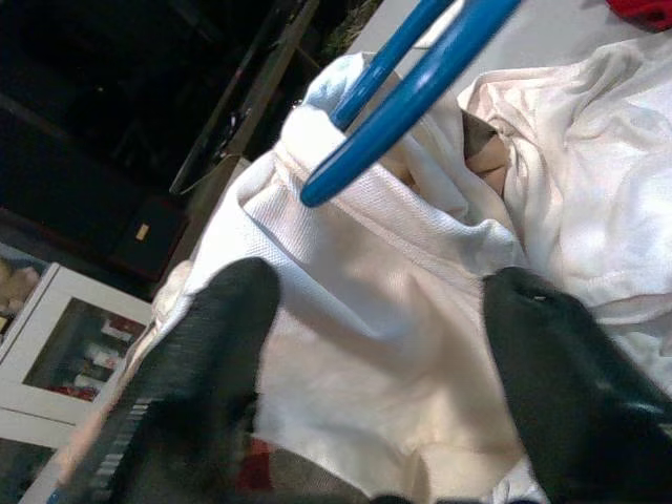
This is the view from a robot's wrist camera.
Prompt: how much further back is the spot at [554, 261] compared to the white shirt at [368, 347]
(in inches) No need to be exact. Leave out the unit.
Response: 4

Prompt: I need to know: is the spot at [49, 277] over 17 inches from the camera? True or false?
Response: True.

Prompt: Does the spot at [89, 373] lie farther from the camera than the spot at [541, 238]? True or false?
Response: True.

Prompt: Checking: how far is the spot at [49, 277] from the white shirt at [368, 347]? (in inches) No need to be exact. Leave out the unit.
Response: 46

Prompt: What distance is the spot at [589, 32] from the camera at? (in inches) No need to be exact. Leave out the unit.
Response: 13

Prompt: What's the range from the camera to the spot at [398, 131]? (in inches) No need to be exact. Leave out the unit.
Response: 3

